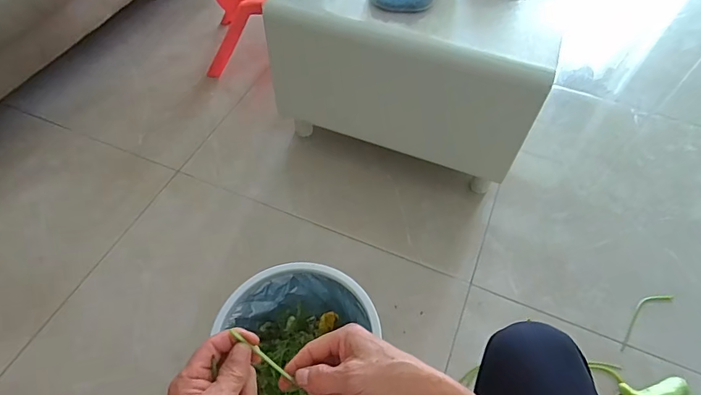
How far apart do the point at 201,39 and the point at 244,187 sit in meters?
0.588

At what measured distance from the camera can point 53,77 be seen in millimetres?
1146

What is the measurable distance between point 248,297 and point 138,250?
1.457ft

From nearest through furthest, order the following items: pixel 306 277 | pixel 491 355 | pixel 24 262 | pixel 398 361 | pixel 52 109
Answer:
pixel 398 361
pixel 491 355
pixel 306 277
pixel 24 262
pixel 52 109

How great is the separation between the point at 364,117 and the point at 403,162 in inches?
6.01

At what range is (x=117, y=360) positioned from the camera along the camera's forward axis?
0.833 m

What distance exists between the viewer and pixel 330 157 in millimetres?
1143

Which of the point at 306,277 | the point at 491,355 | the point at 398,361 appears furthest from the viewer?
the point at 306,277

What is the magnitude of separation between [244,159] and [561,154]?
0.876 meters

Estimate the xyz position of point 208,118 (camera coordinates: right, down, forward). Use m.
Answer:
(-0.409, -0.225, 1.225)

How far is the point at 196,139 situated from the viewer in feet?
3.849

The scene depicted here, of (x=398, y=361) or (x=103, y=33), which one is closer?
(x=398, y=361)

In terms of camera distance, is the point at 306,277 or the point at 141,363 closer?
the point at 306,277

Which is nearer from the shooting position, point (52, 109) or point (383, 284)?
point (383, 284)

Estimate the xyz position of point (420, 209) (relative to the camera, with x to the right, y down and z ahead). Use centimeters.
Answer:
(17.1, 2.9, 104.3)

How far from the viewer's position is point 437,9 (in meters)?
0.873

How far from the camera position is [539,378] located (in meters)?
0.433

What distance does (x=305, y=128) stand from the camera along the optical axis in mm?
1188

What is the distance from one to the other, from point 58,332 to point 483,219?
96.2 cm

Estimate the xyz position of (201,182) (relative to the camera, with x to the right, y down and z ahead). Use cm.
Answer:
(-37.1, -3.7, 105.8)

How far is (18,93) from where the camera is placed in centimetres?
108.3

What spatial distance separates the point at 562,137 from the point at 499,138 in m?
0.389

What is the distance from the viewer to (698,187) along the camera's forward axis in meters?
1.104
